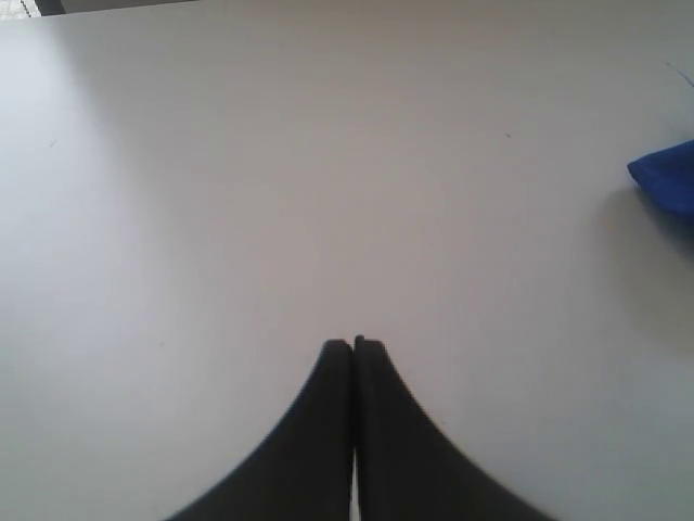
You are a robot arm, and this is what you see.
Is the spot at x=415, y=109 or is the spot at x=27, y=302 the farther one from the camera? -> spot at x=415, y=109
What distance is the spot at x=369, y=268 from the camera at, in centimeters? Just the number. -> 30.4
How far is the spot at x=229, y=238 from where the picture was taken, in centimeters? Just the number. -> 33.2
is the spot at x=657, y=190 further away than 10 cm from cam -> yes
Where along the depth axis is the spot at x=56, y=446, counting from the camera, in centimeters? Just the number. -> 23.3
Along the viewing direction, how far away is the spot at x=406, y=225, in centimeters? Just the number. -> 33.1
